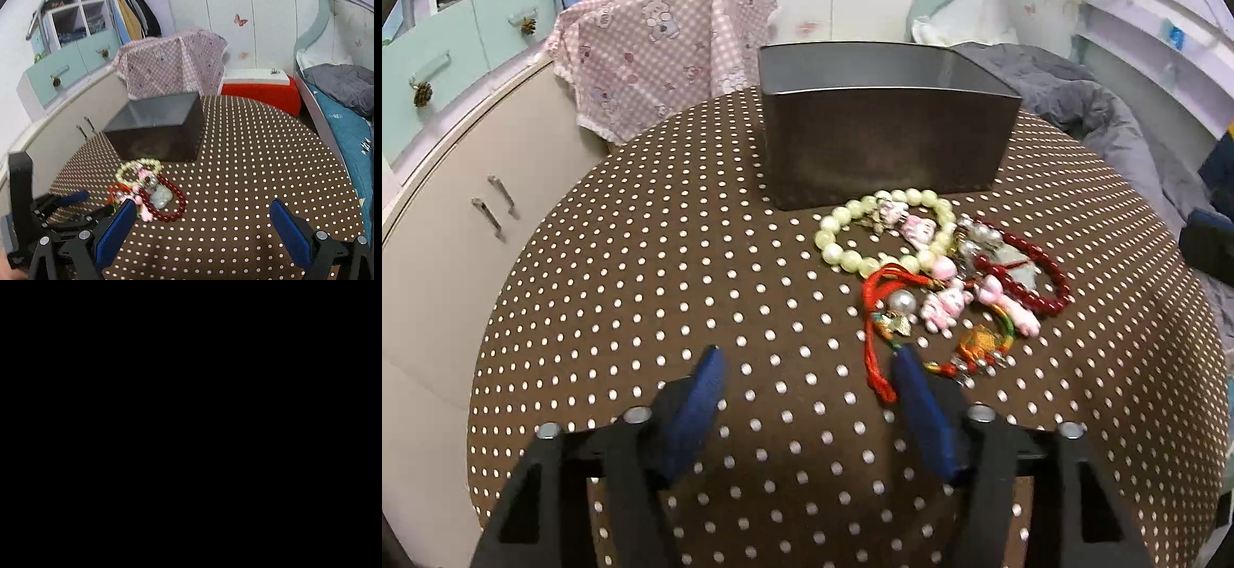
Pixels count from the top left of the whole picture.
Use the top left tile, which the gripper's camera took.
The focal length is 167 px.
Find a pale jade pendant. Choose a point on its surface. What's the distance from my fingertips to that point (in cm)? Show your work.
Where the fingertips would meet: at (203, 199), depth: about 12.9 cm
Pale jade pendant: at (161, 198), depth: about 19.6 cm
Forward = object depth - fingertip depth = 19.6 - 12.9 = 6.7 cm
Right of the fingertips: about -5.0 cm
Down from the fingertips: about 1.8 cm
Distance = sqrt(forward^2 + right^2 + down^2) = sqrt(6.7^2 + (-5.0)^2 + 1.8^2) = 8.6 cm
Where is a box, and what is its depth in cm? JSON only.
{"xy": [160, 121], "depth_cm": 20.6}
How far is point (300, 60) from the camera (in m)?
1.07
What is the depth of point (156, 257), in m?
0.15
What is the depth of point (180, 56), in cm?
79.0
